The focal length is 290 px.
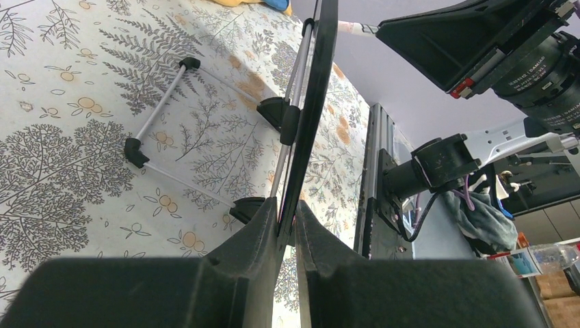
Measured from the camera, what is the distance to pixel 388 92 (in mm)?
766

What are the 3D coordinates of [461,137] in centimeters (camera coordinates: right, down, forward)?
(27.9, -4.8, 47.9)

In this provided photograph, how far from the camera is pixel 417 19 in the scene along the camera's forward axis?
0.811 feet

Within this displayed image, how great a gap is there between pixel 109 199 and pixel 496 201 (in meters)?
0.930

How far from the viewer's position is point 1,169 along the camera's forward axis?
6.67 inches

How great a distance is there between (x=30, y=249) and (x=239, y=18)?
0.413 metres

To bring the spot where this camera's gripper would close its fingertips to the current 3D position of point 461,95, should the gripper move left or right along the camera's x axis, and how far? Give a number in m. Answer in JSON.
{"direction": "right", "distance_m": 0.152}

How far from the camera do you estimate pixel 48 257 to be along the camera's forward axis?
0.168m

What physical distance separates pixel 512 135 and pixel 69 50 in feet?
1.899

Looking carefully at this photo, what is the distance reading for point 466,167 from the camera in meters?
0.468

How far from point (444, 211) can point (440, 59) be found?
64.5cm

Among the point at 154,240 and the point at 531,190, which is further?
the point at 531,190

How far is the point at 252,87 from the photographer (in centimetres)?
39.6

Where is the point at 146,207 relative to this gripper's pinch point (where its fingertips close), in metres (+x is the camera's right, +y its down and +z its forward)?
(-0.107, 0.012, 0.072)

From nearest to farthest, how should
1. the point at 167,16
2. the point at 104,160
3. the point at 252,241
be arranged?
the point at 252,241 → the point at 104,160 → the point at 167,16

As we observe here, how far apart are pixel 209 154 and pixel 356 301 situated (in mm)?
272

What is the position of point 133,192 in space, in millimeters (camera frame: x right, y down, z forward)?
(-119, 19, 219)

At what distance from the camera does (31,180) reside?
0.177 meters

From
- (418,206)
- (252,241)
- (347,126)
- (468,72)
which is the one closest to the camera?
(252,241)

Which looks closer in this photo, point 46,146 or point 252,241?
point 252,241

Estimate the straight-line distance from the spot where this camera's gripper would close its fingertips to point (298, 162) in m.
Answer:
0.042

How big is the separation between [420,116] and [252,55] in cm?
54.2

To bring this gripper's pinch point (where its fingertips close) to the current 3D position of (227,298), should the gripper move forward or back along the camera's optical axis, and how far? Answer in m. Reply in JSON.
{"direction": "back", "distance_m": 0.101}

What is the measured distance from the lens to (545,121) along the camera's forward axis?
27.6 centimetres

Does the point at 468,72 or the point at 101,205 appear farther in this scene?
the point at 468,72

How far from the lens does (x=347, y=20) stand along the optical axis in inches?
26.93

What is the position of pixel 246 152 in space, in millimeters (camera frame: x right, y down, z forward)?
(-50, -16, 330)
